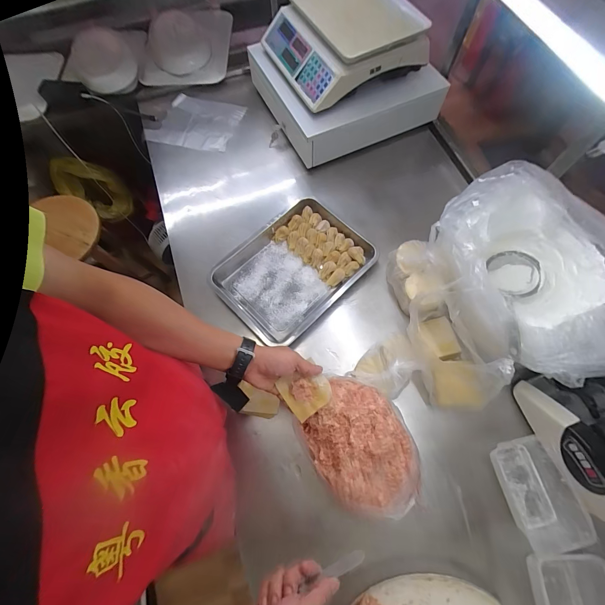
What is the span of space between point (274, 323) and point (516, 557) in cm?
63.0

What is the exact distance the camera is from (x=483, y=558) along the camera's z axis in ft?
1.741

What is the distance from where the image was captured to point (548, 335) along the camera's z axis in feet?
1.595

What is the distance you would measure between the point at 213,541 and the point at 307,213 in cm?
68.9

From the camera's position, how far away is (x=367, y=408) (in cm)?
53.9

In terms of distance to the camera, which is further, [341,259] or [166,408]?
[341,259]

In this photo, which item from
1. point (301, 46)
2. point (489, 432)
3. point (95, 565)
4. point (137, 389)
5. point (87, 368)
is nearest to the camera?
point (95, 565)

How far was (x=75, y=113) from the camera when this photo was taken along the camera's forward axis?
1.011m

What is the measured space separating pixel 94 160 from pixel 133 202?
0.616 ft

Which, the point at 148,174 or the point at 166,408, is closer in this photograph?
the point at 166,408

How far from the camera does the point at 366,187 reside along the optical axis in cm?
87.0

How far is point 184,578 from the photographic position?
1.147 meters

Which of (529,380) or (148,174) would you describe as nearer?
(529,380)

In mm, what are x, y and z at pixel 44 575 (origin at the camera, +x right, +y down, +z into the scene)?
(-170, 180, 203)

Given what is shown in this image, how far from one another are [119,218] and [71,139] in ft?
1.012

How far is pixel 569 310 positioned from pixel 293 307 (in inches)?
19.78

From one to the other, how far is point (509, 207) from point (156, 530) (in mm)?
692

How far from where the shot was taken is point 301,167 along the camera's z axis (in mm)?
842

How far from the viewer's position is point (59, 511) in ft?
0.728

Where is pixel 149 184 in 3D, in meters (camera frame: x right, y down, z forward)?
(-0.596, -0.458, 1.200)

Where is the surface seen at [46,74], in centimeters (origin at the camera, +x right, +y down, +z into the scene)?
(-79.1, -70.2, 95.3)

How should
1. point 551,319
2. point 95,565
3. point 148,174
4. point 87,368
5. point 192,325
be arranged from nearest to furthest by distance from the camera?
point 95,565 < point 87,368 < point 192,325 < point 551,319 < point 148,174

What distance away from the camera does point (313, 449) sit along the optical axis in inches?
22.46
